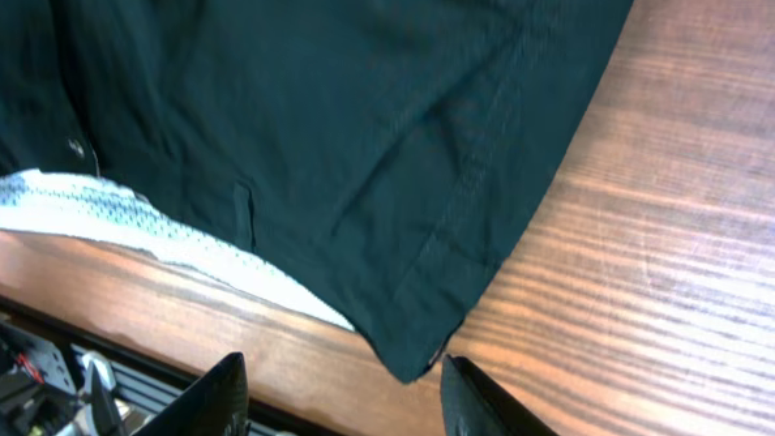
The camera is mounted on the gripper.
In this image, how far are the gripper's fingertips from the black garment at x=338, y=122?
132 mm

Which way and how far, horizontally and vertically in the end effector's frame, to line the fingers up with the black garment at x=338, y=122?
8 mm to the left and 30 mm up

